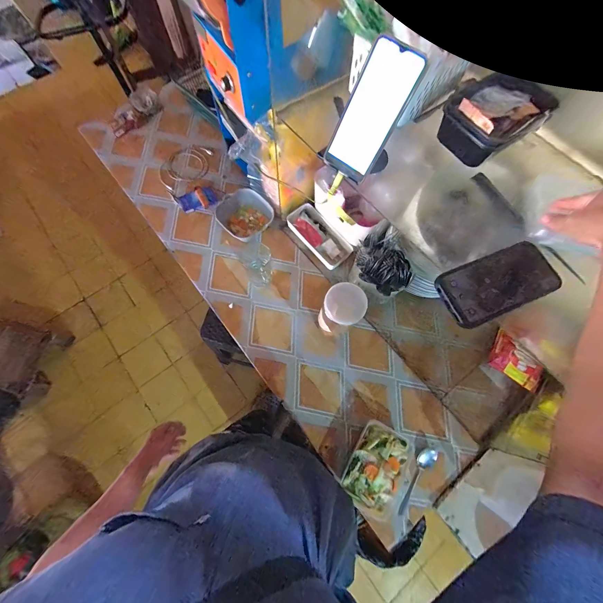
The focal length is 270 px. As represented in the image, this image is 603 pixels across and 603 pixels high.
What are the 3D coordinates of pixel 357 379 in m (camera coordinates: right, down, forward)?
(0.143, 0.199, 0.695)

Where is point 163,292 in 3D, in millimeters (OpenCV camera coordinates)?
(-833, -55, 1641)

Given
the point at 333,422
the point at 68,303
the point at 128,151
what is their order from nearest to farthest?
the point at 333,422
the point at 128,151
the point at 68,303

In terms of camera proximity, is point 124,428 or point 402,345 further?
point 124,428

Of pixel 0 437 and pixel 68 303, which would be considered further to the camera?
pixel 68 303

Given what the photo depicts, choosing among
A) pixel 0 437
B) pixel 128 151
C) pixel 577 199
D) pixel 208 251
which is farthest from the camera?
pixel 0 437

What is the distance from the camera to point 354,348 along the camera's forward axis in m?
0.73

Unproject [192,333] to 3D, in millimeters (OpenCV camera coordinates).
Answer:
(-623, 182, 1546)

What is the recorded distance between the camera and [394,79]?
0.35m

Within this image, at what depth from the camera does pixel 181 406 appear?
138.5 cm

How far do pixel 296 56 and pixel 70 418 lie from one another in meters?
1.80

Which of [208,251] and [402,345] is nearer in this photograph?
[402,345]

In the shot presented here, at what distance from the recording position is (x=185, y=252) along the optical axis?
0.81 meters

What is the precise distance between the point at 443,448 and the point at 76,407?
1.68m

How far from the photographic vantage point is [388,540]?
0.59 meters

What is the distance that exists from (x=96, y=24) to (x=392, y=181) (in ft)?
6.08

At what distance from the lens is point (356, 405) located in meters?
0.68

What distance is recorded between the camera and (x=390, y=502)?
57.9cm

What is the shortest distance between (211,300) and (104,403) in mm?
1141

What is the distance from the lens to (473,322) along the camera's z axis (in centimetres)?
35.6

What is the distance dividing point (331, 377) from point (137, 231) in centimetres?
163.0

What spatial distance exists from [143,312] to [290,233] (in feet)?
3.96

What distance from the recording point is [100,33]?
142.1 centimetres
